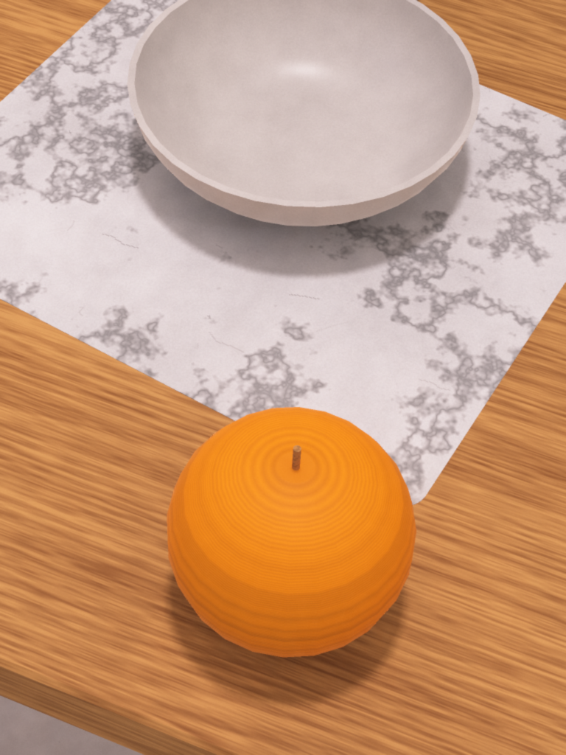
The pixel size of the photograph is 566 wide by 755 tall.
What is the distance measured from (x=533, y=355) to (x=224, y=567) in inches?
7.48

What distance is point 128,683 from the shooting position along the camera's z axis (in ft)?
1.618

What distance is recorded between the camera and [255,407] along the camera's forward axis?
56.4cm

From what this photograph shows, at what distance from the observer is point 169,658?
0.499 m

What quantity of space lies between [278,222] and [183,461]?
0.355 feet

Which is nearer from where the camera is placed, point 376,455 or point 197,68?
point 376,455

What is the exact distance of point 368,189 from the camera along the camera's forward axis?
631 mm

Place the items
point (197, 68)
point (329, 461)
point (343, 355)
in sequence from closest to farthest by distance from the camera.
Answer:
point (329, 461)
point (343, 355)
point (197, 68)

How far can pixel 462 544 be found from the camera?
1.741 ft

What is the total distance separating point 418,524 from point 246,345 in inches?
4.09

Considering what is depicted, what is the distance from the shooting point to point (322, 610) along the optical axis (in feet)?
1.486

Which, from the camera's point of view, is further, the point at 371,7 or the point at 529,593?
the point at 371,7

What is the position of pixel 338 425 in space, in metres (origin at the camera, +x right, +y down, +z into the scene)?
(0.018, 0.016, 0.475)

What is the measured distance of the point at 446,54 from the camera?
64.3 cm

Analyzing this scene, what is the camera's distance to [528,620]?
1.683ft

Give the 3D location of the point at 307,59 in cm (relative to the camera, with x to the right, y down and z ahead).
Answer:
(1.1, -14.6, 67.3)

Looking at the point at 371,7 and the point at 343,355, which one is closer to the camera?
the point at 343,355

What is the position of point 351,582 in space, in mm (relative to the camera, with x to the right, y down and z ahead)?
(21, 63, 453)

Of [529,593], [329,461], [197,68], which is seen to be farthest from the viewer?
[197,68]

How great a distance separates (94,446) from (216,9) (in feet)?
0.731

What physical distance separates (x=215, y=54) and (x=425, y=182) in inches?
5.22

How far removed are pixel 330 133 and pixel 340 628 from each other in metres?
0.267

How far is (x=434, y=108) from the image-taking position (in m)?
0.644
